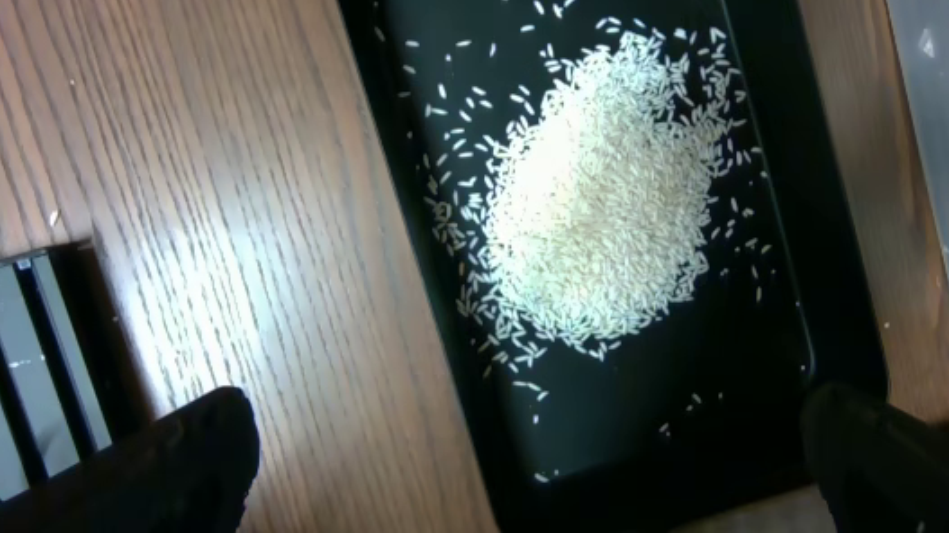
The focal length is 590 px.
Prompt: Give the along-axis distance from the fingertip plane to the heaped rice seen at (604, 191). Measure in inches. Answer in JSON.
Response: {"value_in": 7.2}

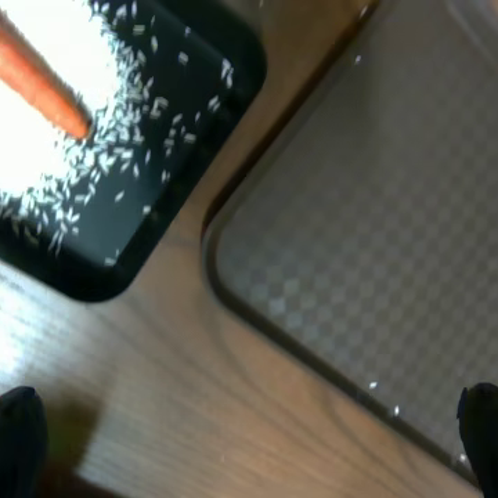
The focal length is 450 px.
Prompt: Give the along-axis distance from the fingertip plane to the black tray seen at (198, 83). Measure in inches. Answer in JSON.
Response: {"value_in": 9.3}

